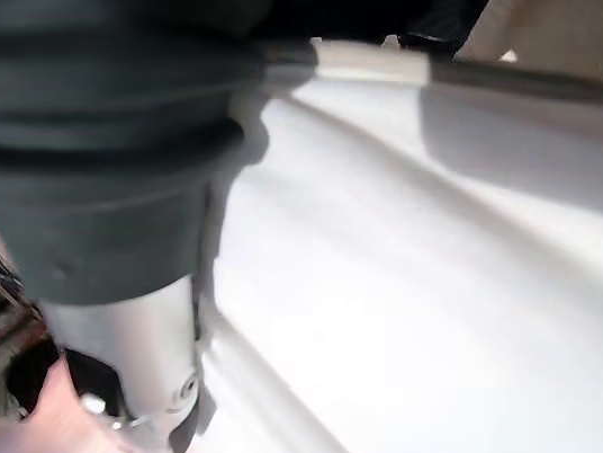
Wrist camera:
> Which one is deeper in the image, the spot at (187, 314) or the spot at (592, 263)?
The spot at (187, 314).
> the camera and the spot at (178, 435) less than 0.2 m apart? Yes or no?
Yes.
> What distance is the spot at (511, 239) from the camera at?
0.070 m.
> i need the depth for the spot at (90, 65)
0.064 m.
> From where this photo was taken, how far away is the spot at (111, 257)?
0.086 m.
